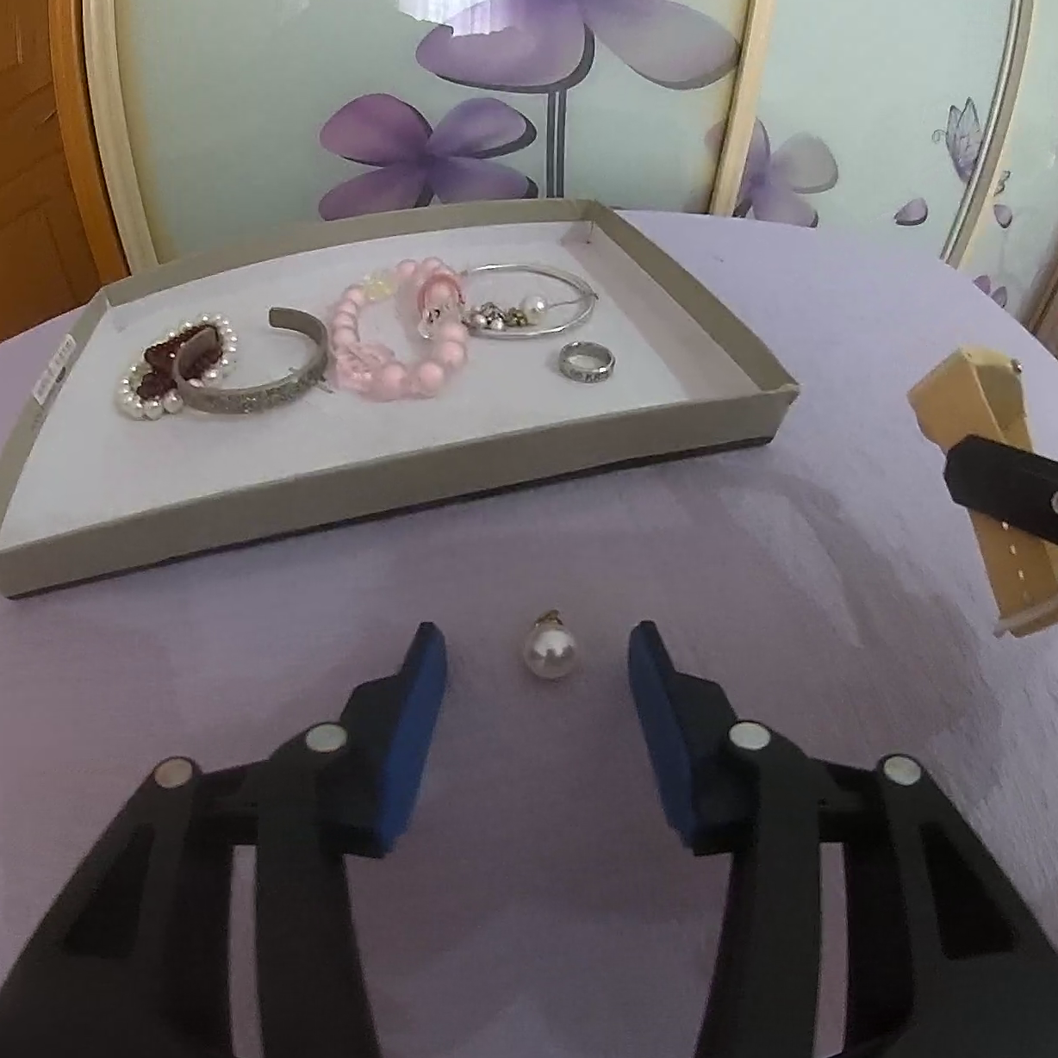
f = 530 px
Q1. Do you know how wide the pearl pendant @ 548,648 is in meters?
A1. 0.013 m

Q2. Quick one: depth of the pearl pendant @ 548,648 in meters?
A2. 0.120 m

